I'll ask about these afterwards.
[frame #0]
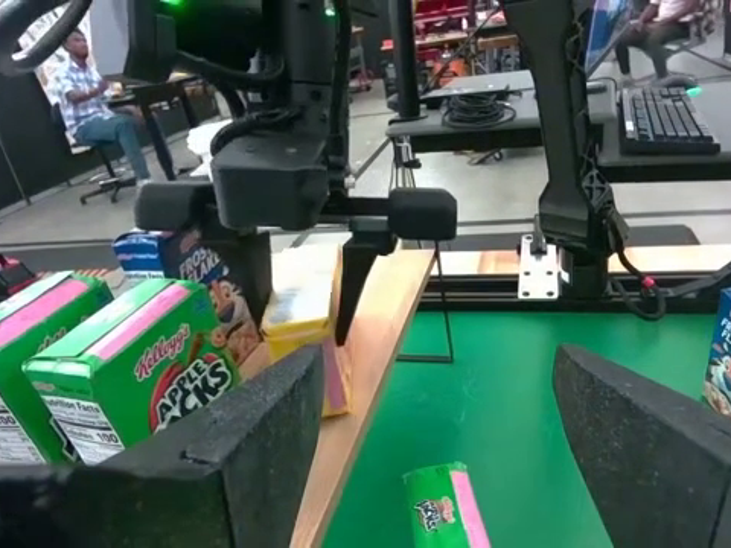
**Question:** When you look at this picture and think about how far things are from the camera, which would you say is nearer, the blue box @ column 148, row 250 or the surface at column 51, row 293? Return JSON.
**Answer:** {"value": "surface at column 51, row 293"}

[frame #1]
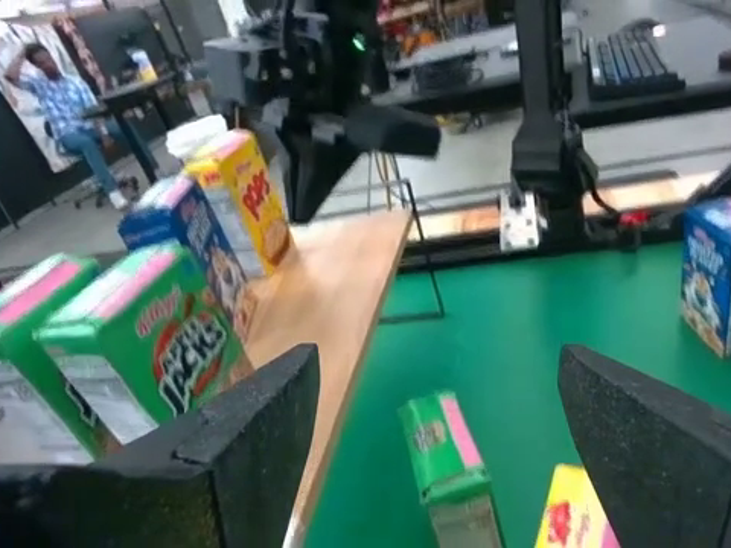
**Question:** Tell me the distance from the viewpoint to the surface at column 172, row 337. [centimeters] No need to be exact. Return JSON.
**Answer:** {"value_cm": 26}

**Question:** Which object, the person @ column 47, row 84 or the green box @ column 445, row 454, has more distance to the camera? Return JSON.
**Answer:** {"value": "person"}

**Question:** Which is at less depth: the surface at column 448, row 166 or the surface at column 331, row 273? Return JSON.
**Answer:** {"value": "surface at column 331, row 273"}

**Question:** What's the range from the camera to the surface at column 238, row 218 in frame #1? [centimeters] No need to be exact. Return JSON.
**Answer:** {"value_cm": 45}

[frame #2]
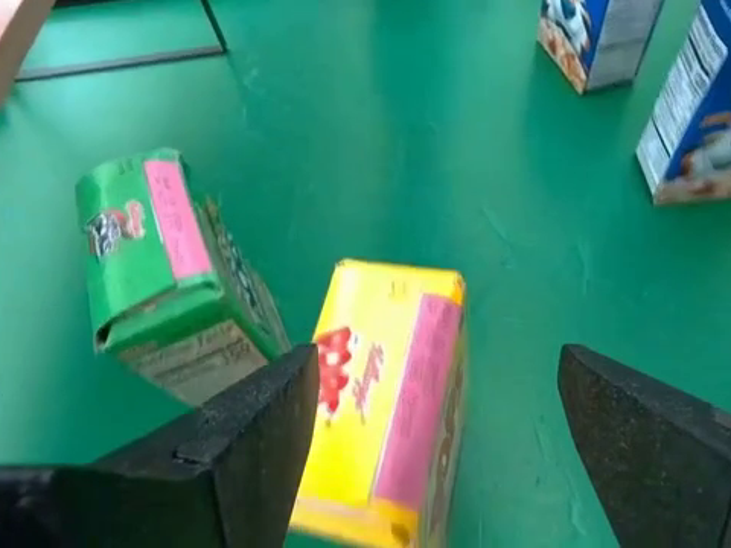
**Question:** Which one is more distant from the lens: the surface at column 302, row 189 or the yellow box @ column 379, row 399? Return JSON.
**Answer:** {"value": "surface at column 302, row 189"}

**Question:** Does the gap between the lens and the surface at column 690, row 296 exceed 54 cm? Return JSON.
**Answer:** {"value": false}

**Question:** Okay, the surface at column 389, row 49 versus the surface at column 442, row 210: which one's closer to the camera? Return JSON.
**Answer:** {"value": "surface at column 442, row 210"}

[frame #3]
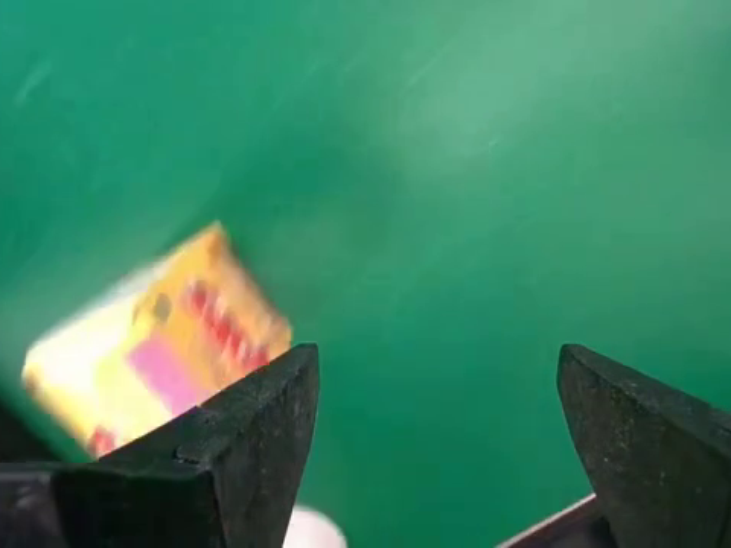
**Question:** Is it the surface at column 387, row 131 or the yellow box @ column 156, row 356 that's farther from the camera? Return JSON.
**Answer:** {"value": "surface at column 387, row 131"}

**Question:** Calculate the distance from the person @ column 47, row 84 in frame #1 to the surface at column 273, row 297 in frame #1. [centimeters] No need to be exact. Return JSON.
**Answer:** {"value_cm": 467}

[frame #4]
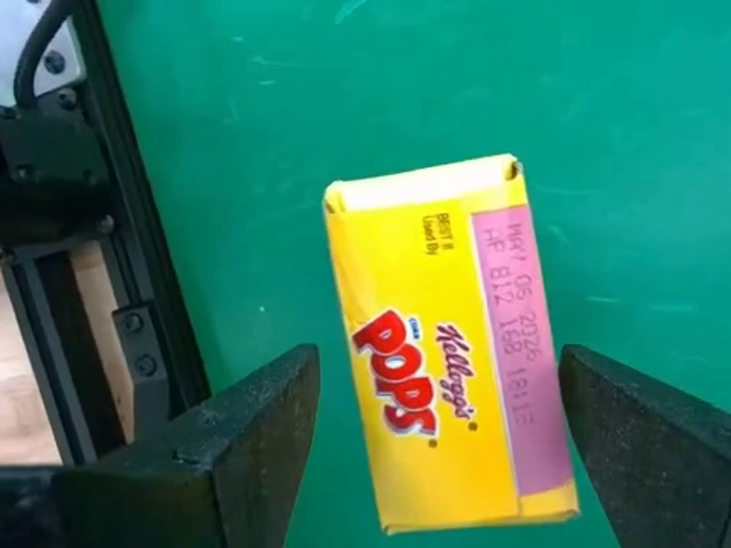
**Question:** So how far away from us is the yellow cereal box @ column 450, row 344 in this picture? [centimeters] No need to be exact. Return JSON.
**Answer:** {"value_cm": 10}

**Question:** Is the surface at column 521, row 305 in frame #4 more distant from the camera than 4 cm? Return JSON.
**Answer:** {"value": true}

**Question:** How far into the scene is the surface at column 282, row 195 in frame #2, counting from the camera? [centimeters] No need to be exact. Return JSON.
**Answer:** {"value_cm": 33}

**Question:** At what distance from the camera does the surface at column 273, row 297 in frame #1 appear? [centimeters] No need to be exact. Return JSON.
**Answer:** {"value_cm": 45}

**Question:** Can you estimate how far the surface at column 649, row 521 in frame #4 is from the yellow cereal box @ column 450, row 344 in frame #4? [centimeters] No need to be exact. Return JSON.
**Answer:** {"value_cm": 4}

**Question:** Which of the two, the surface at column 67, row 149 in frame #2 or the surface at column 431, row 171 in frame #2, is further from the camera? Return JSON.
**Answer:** {"value": "surface at column 67, row 149 in frame #2"}

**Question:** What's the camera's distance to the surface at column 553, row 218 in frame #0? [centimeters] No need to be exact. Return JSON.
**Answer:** {"value_cm": 56}

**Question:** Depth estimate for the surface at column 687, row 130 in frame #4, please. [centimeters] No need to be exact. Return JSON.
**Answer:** {"value_cm": 19}

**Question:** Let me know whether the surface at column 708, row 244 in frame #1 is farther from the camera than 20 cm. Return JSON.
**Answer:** {"value": true}

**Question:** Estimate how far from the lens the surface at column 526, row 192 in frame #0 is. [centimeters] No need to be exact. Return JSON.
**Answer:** {"value_cm": 319}

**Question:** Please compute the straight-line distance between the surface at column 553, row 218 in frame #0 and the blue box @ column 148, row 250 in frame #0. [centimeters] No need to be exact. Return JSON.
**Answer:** {"value_cm": 43}

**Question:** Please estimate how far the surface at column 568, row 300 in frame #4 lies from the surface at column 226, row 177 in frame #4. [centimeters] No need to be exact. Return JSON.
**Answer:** {"value_cm": 16}

